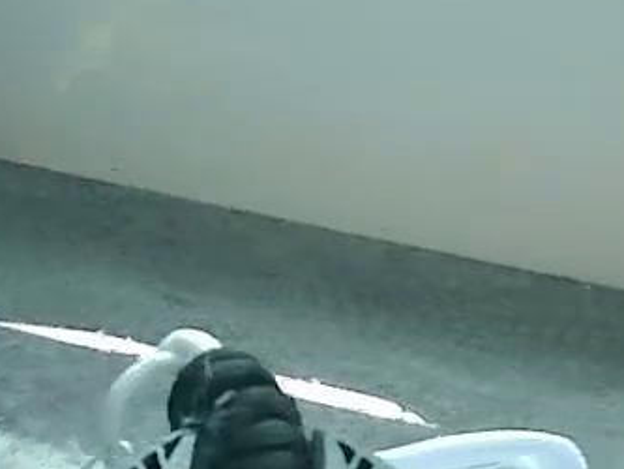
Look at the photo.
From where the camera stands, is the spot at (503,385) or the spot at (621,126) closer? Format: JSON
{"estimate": "spot at (503,385)"}
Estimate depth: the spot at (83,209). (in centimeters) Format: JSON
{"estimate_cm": 50.9}
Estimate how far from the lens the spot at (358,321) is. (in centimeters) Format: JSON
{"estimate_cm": 44.8}
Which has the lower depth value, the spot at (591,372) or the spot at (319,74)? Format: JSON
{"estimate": "spot at (591,372)"}
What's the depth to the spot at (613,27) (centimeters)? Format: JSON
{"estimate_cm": 46.3}
